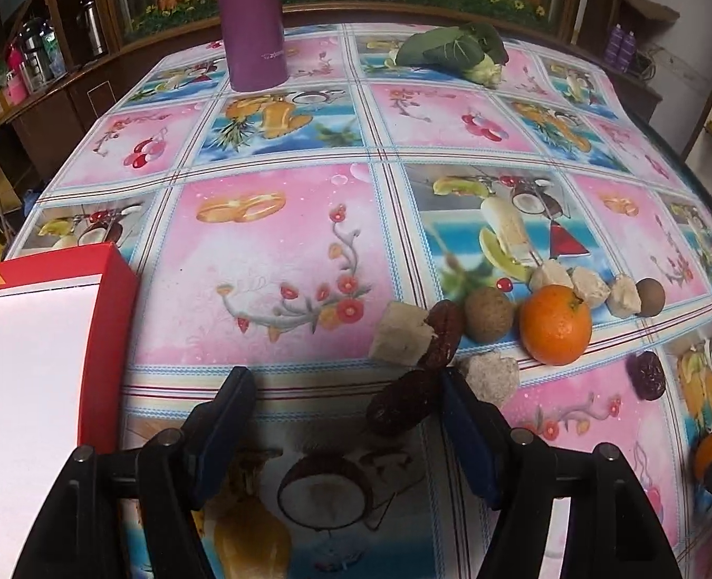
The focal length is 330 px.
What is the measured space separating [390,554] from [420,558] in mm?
11

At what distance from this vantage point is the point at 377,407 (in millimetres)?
106

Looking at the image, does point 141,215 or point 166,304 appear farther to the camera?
point 141,215

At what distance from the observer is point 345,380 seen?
0.12m

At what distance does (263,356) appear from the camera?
12.8 cm

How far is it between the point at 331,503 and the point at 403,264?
0.360ft

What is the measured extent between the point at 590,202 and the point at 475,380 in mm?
188

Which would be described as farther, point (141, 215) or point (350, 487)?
point (141, 215)

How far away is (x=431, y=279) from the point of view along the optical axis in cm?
15.1

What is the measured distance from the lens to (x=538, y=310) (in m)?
0.12

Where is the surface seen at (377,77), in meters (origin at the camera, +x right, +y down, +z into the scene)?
(0.025, -0.224, 0.292)

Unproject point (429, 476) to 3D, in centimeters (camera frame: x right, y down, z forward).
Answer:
(2.7, 6.8, 10.3)

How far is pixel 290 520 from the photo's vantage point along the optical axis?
9.2 cm

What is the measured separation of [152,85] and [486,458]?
1.566 ft

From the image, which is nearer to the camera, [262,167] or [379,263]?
[379,263]

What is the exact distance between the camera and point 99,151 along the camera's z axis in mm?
213

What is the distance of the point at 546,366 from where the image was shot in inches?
4.97

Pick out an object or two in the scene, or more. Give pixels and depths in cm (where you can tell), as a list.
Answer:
- leafy green vegetable (450,51): 28.6 cm
- dark red date (405,402): 10.4 cm
- brown round fruit (489,315): 12.0 cm
- orange (555,323): 11.0 cm
- red tray (107,267): 11.0 cm
- purple flask (252,9)
